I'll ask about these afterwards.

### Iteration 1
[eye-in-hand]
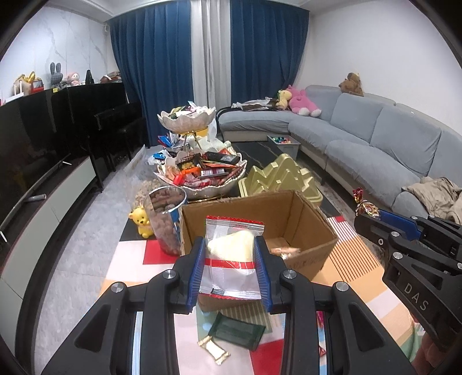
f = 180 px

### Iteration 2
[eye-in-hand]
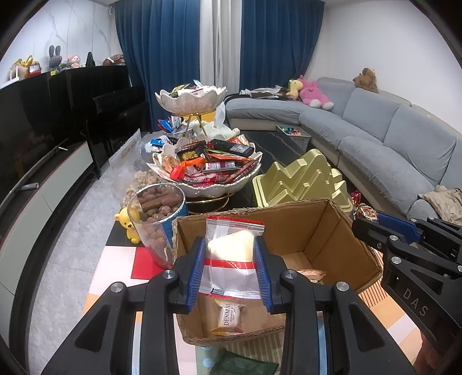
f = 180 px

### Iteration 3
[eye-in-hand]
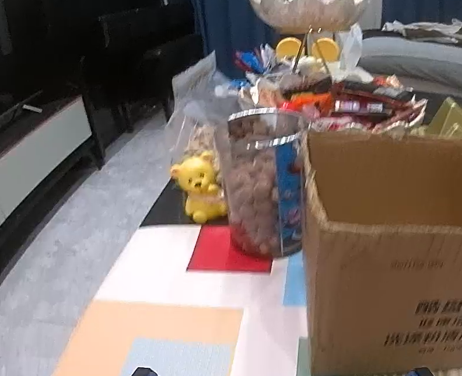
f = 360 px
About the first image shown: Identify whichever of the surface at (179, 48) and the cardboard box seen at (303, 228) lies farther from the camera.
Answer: surface at (179, 48)
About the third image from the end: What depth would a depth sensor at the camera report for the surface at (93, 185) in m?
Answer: 1.29
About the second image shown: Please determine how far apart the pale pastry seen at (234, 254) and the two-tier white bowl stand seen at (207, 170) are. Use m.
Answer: 0.29
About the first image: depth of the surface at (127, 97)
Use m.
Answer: 2.04
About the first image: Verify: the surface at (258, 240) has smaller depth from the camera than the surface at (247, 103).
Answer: Yes
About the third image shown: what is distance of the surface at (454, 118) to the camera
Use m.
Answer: 0.34
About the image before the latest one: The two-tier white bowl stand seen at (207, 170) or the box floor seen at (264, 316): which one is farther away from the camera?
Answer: two-tier white bowl stand
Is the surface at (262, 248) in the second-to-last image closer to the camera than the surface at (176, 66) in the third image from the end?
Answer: Yes
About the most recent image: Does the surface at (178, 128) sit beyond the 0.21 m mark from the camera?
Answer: Yes
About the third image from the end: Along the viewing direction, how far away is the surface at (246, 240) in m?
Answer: 0.12
